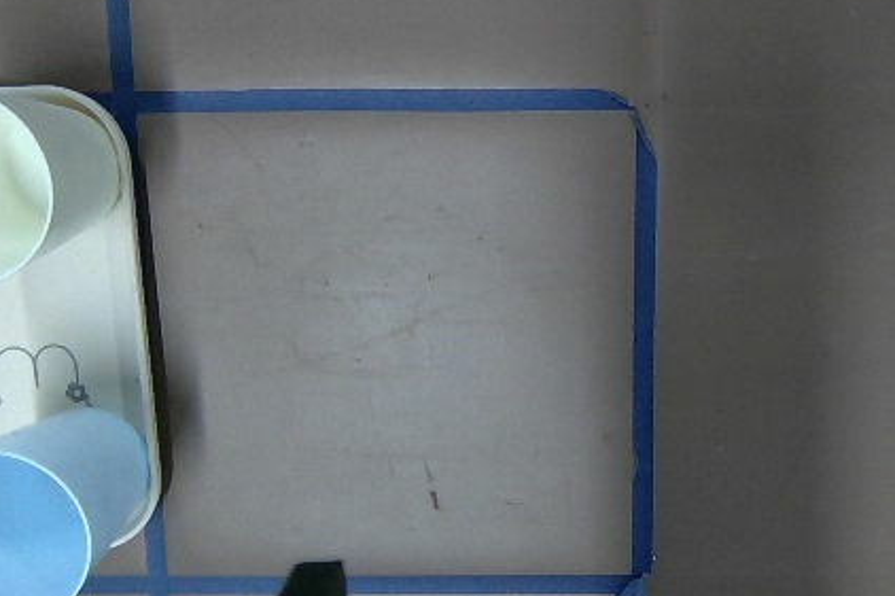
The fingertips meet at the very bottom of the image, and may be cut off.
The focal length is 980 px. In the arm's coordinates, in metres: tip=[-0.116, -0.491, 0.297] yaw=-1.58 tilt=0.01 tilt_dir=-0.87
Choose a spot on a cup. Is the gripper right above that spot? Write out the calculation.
Cup: pixel (7, 170)
Where the gripper would land: (607, 278)
Error right in the image ≈ -0.279 m
Error up in the image ≈ 0.056 m
Image right, in the arm's axes = (cos(yaw), sin(yaw)) = (cos(-1.58), sin(-1.58)) = (-0.009, -1.000)
Image up, in the arm's axes = (-sin(yaw), cos(yaw)) = (1.000, -0.009)
Move = error right × image right + error up × image up = -0.279 × (-0.009, -1.000) + 0.056 × (1.000, -0.009) = (0.059, 0.278) m
Target = tip + move = (-0.116, -0.491) + (0.059, 0.278) = (-0.057, -0.213) m
Length of the move = √(0.059² + 0.278²) = 0.284 m
Lined up (within 0.02 m)? 0.284 ≥ 0.02, so no
